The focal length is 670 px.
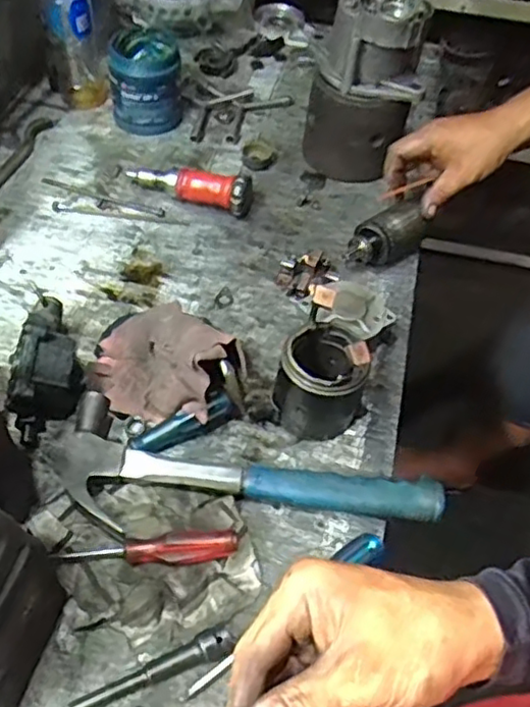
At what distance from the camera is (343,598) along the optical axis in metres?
0.31

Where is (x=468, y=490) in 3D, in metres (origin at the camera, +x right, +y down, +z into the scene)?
(0.476, 0.324, 1.584)

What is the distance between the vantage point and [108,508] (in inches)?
22.39

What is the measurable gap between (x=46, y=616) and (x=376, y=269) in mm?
514

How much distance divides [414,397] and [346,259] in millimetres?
1100

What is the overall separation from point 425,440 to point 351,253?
1157mm

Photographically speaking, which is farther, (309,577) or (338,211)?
(338,211)

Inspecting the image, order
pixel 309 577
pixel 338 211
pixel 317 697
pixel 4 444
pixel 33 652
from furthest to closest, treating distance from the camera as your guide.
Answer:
pixel 338 211
pixel 4 444
pixel 33 652
pixel 309 577
pixel 317 697

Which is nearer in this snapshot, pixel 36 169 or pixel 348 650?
pixel 348 650

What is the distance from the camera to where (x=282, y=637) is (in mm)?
315

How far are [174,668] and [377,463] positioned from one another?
260 mm

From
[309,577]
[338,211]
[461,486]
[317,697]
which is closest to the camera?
[317,697]

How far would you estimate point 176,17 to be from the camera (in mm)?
1041

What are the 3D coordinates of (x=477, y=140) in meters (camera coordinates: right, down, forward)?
(0.230, -0.231, 0.747)

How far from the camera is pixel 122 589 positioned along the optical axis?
52.9cm

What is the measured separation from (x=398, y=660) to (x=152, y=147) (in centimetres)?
76.9

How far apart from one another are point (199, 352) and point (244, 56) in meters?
0.65

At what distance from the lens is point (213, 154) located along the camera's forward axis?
0.91 m

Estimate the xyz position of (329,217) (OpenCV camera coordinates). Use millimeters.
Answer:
(80, -170, 846)

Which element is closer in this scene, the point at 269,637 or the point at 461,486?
the point at 269,637

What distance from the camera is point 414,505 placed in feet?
1.92

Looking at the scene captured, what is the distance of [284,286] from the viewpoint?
0.76 metres

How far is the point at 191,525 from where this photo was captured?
1.854 ft
